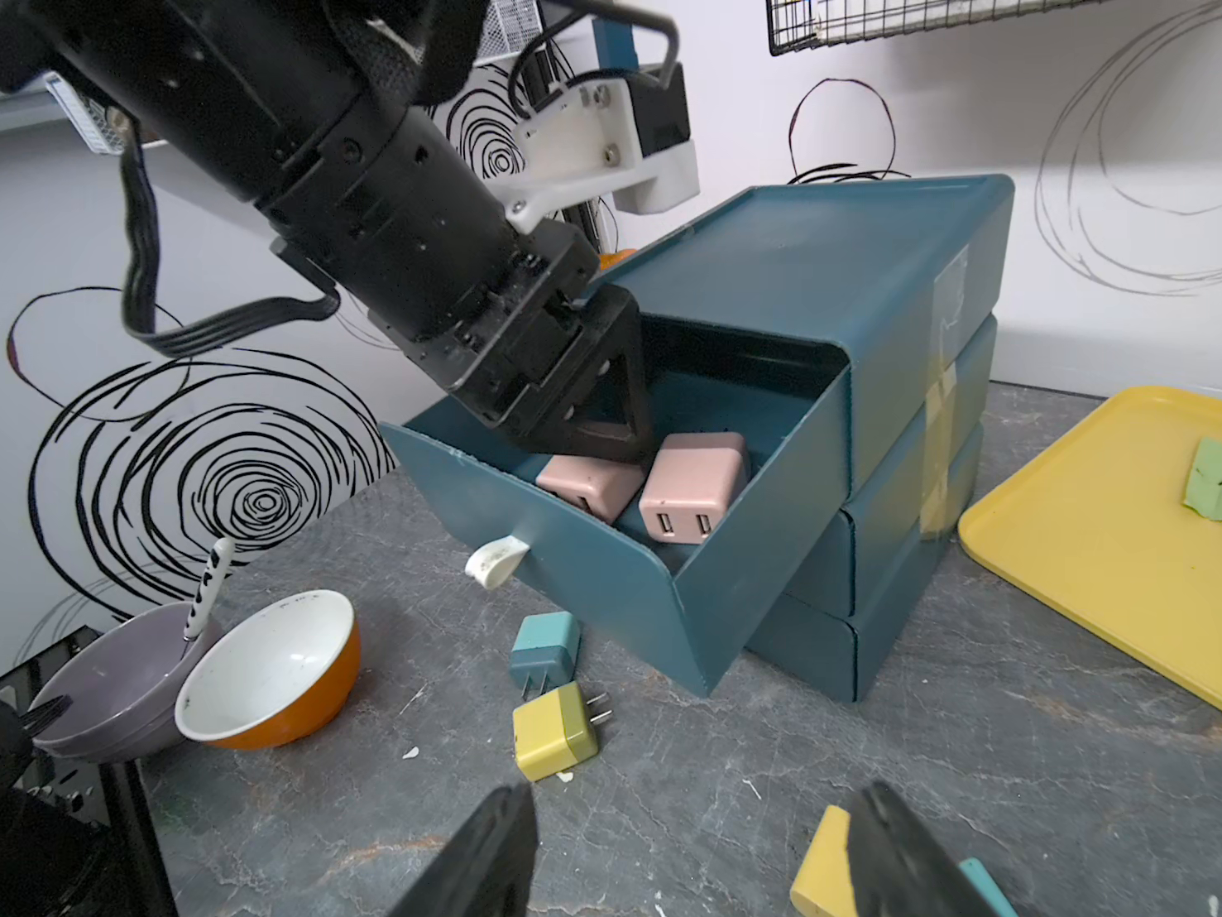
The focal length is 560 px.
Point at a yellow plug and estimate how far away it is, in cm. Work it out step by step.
Location: (554, 739)
Endpoints: (545, 694), (578, 762)
Span in pixels = sqrt((578 - 545)^2 + (762 - 694)^2) = 76 px
Physical span: about 4.5 cm
Depth = focal length * physical span / span in pixels = 560 * 4.5 / 76 = 33.2 cm
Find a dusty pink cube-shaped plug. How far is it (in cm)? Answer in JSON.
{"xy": [698, 470], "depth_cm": 24.3}
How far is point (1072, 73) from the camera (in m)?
0.45
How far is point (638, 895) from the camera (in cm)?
28.9
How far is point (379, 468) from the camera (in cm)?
73.9
